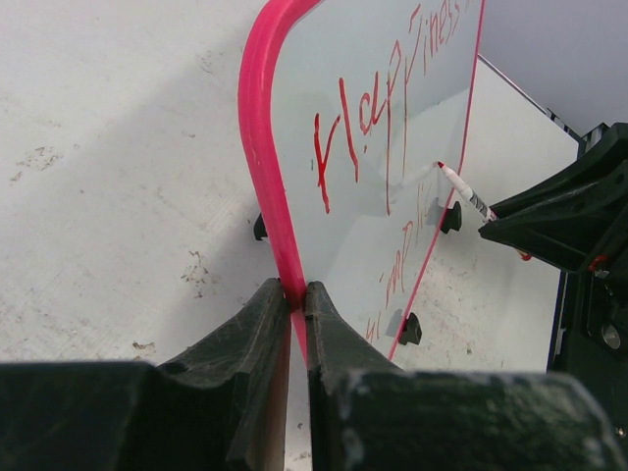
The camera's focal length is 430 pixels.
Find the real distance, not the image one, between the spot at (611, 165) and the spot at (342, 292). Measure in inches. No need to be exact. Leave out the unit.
10

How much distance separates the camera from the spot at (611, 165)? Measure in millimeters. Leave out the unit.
302

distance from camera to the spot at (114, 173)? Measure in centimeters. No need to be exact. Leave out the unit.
33

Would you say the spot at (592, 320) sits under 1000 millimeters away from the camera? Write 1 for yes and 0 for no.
1

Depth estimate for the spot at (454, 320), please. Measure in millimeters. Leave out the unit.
416

